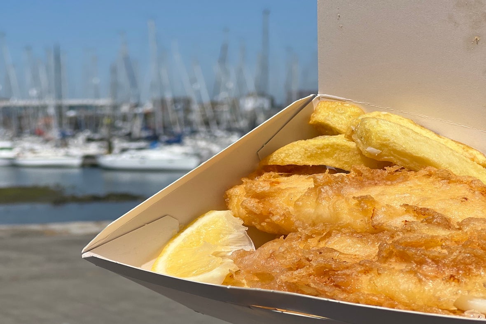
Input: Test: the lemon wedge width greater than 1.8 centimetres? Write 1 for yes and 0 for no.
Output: 1
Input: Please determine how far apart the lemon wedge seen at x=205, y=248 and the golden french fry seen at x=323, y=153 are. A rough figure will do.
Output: Somewhere around 8 centimetres.
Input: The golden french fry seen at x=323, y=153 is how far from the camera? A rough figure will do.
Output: Estimated at 34 centimetres.
